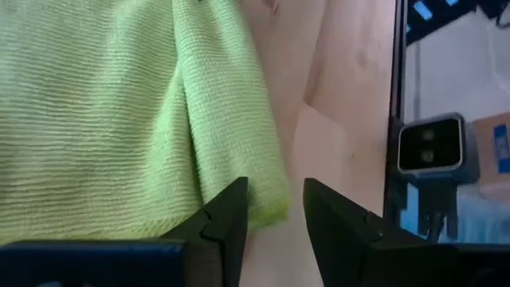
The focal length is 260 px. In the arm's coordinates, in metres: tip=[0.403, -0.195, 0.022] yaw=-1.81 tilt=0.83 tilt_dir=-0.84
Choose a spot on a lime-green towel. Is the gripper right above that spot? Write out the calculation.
Lime-green towel: at (137, 123)
Spot straight below the gripper: (276, 191)
Offset right in the picture ≈ -0.056 m
Offset up in the picture ≈ 0.032 m
Picture right, in the arm's axes = (cos(yaw), sin(yaw)) = (cos(-1.81), sin(-1.81)) = (-0.237, -0.972)
Picture up, in the arm's axes = (-sin(yaw), cos(yaw)) = (0.972, -0.237)
Move = offset right × picture right + offset up × picture up = -0.056 × (-0.237, -0.972) + 0.032 × (0.972, -0.237) = (0.044, 0.047) m
Target = tip + move = (0.403, -0.195) + (0.044, 0.047) = (0.447, -0.148) m
Length of the move = √(0.044² + 0.047²) = 0.064 m
Lined up (within 0.02 m)? 0.064 ≥ 0.02, so no
